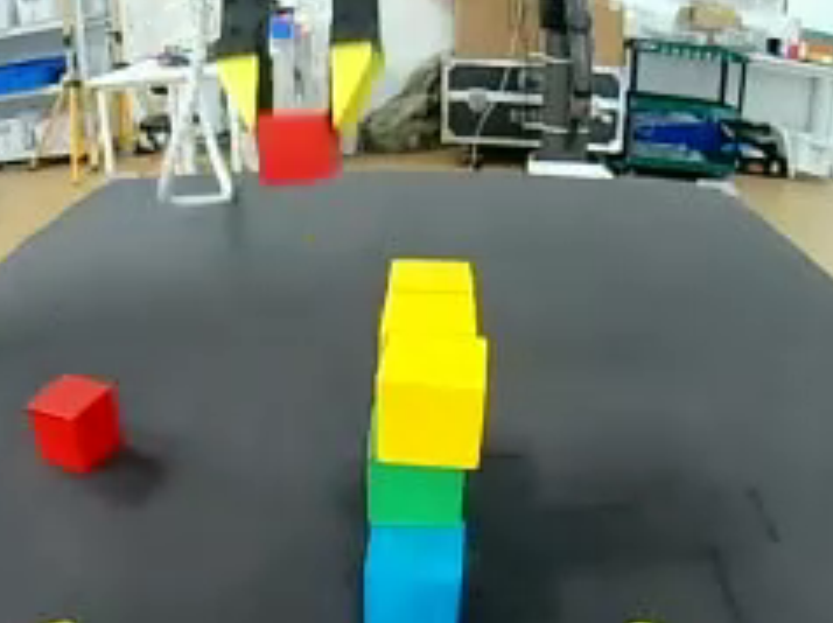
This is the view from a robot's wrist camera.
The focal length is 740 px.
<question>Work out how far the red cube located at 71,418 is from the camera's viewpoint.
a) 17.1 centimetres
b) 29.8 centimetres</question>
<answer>b</answer>
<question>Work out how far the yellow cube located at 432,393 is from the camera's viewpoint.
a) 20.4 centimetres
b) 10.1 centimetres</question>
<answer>a</answer>
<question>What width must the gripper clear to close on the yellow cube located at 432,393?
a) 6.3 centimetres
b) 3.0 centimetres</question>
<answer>b</answer>
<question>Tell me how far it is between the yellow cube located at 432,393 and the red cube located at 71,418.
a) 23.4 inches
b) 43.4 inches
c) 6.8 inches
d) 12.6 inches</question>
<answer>c</answer>
